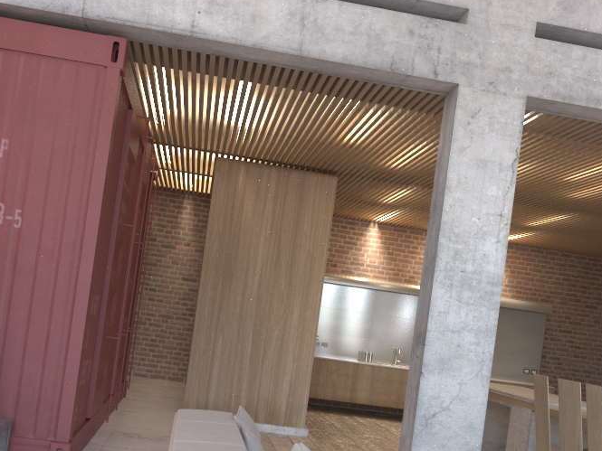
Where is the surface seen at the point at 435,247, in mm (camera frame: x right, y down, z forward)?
(994, 163, 5871)

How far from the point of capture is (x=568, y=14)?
242 inches

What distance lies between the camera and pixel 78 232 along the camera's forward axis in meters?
5.62

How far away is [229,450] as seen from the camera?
3.18 metres

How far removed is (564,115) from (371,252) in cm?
761

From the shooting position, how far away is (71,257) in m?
5.58

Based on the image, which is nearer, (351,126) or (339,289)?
(351,126)

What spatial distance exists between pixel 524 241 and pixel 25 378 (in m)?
10.1

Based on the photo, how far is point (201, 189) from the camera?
1270cm

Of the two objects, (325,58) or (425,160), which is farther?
(425,160)

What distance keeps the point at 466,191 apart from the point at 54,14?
3168 mm

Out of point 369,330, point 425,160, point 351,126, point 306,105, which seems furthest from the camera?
point 369,330

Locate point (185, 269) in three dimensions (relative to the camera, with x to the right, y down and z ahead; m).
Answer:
(-1.95, 0.75, 13.36)

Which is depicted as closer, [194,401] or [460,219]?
[460,219]

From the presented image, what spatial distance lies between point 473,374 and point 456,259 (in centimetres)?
85

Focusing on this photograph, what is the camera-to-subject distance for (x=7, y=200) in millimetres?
5569

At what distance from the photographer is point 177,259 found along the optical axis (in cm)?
1336

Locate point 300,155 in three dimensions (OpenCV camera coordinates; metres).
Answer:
(-0.01, -0.79, 9.16)

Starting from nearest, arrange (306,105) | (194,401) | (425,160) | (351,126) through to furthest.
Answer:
(306,105)
(351,126)
(425,160)
(194,401)

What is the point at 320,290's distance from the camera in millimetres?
9613

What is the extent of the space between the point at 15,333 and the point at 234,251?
4.24 metres

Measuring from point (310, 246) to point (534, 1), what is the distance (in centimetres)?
434

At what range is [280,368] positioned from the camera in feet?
31.0
